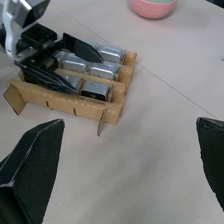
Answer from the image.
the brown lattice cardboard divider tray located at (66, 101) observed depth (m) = 0.274
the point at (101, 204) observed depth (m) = 0.232
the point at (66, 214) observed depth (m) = 0.223
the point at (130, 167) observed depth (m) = 0.262
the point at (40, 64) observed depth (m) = 0.253
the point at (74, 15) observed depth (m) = 0.475
